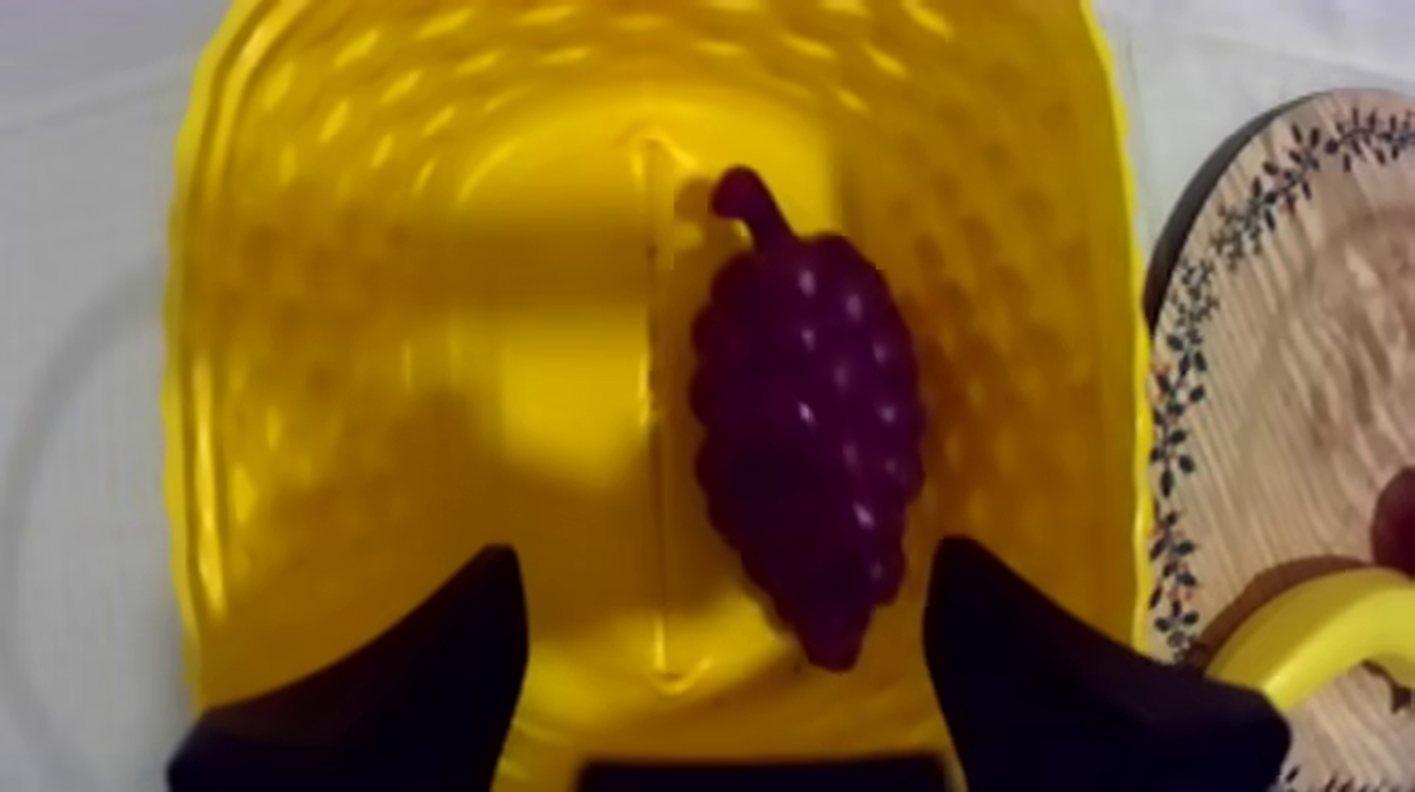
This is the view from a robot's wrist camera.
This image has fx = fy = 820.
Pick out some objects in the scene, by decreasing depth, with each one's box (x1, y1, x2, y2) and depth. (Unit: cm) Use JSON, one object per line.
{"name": "dark red toy fruit", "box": [1373, 468, 1415, 575], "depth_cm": 24.8}
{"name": "round wooden plate", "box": [1148, 91, 1415, 790], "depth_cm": 24.7}
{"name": "yellow plastic basket", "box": [164, 0, 1148, 790], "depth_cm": 24.2}
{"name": "yellow toy banana", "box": [1209, 569, 1415, 710], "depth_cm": 20.9}

